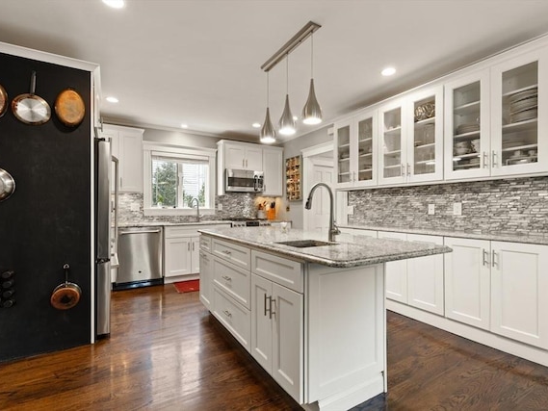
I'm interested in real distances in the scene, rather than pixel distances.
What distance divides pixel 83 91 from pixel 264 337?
96.1 inches

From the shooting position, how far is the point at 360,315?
1727 mm

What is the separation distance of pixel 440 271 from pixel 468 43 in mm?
2003

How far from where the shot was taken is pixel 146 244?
4.36 metres

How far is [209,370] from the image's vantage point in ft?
6.79

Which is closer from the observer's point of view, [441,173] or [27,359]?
[27,359]

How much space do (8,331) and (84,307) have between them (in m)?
0.49

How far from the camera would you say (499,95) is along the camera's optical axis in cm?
241

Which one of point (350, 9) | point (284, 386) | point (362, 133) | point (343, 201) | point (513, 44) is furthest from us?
point (343, 201)

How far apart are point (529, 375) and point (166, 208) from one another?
4.88 m

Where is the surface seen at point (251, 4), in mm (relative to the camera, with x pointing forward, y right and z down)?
(1997, -149, -1367)

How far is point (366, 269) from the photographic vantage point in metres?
1.75

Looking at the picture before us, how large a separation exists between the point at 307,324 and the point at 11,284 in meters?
2.27

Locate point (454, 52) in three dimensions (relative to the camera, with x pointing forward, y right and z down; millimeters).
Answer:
(2575, 1599, -1358)

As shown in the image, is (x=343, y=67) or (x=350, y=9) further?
(x=343, y=67)

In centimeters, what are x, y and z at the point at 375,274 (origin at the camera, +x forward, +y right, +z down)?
(179, 62, 43)

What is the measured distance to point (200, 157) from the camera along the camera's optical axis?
539cm

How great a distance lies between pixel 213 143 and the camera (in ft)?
18.1

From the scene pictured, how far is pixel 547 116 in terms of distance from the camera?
7.02 ft

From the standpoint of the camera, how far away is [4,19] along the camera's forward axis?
2180 millimetres

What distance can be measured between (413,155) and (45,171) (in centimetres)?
342

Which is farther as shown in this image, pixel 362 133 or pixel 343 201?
pixel 343 201

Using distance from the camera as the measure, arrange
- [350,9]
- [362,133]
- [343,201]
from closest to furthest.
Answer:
[350,9] → [362,133] → [343,201]
